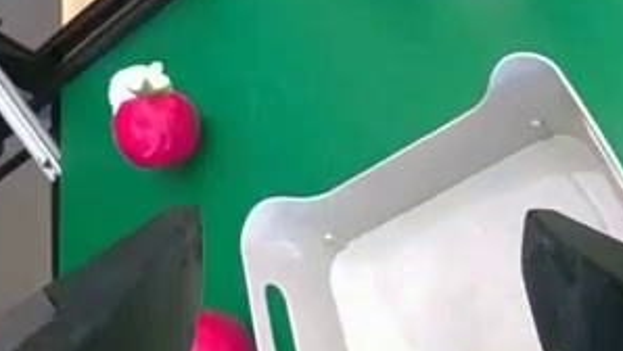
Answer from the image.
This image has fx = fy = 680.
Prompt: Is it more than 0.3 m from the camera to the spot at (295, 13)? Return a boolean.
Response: True

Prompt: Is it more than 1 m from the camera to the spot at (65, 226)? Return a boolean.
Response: False

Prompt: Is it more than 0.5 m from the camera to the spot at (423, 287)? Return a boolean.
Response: False

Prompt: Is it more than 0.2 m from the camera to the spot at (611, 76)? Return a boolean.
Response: True

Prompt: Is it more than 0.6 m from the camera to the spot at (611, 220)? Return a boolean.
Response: False

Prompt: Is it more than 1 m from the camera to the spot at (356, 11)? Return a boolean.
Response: False

